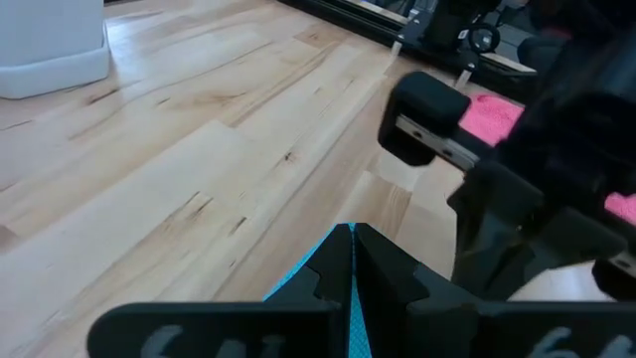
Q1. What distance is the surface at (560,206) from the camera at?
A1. 14.7 centimeters.

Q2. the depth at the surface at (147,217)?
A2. 19.1 centimeters.

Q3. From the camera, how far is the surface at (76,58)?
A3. 24.5 centimeters.

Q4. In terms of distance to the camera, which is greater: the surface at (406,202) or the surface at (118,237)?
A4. The surface at (406,202).

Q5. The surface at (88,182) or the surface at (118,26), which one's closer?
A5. The surface at (88,182).

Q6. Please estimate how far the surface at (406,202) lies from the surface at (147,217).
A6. 18.1 centimeters.

